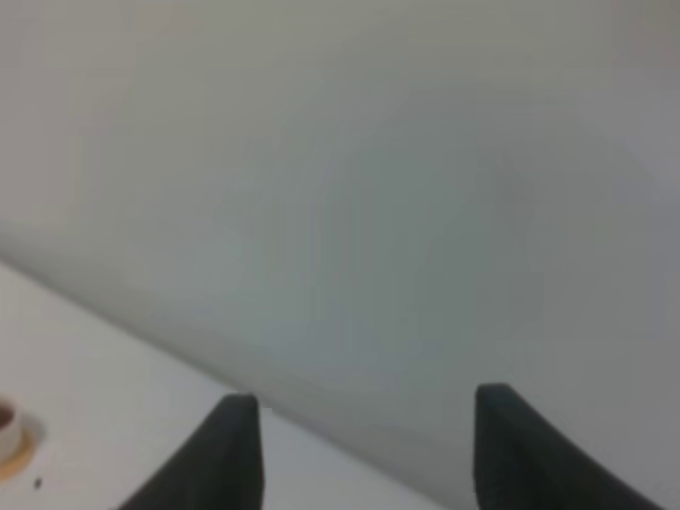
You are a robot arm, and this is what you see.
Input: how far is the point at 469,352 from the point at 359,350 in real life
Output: 0.114 meters
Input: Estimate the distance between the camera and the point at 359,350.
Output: 0.663 meters
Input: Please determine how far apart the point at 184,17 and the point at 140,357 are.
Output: 0.369 meters
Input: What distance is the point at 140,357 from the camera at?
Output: 0.731 meters
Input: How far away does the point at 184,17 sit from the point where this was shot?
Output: 0.608 meters
